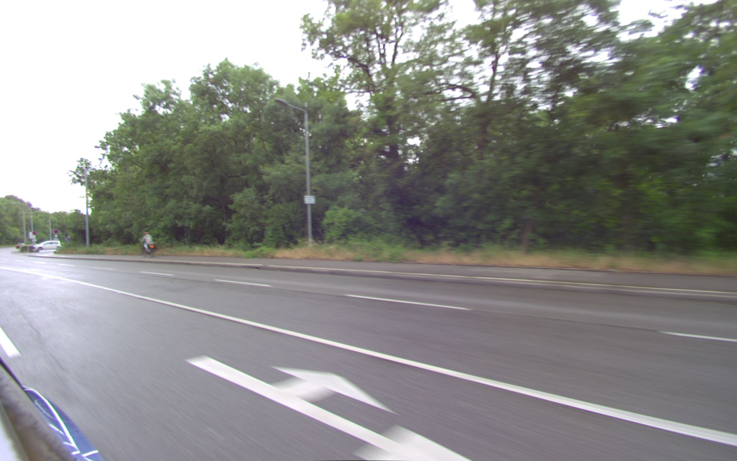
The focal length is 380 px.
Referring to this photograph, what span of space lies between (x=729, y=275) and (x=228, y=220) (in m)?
30.2

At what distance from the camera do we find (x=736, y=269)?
31.4 ft

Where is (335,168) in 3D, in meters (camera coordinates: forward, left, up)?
(25.75, 1.85, 4.00)

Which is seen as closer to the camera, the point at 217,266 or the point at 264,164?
the point at 217,266

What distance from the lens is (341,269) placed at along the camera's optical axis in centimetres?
1514

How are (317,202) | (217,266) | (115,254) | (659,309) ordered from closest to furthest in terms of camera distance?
(659,309) → (217,266) → (317,202) → (115,254)

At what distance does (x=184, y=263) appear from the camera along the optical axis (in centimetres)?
2251

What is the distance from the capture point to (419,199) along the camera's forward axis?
62.4 ft

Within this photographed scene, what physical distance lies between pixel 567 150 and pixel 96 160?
1939 inches

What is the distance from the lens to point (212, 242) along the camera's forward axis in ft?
98.1

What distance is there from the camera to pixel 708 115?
10.1 meters

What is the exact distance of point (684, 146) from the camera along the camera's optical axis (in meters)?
11.9

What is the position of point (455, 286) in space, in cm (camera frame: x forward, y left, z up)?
(1035, -251, -151)

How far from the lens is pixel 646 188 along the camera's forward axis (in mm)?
13606

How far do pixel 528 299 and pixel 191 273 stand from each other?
46.0ft

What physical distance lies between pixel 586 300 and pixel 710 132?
23.8 feet

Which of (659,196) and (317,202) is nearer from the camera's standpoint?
(659,196)

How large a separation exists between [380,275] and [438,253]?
148 inches

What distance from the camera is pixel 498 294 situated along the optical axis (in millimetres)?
8647

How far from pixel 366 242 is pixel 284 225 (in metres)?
6.53

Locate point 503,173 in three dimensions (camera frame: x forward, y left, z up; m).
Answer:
(14.53, -5.32, 2.06)

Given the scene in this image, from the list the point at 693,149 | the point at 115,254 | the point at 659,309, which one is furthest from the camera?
the point at 115,254

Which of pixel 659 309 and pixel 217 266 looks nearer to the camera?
pixel 659 309
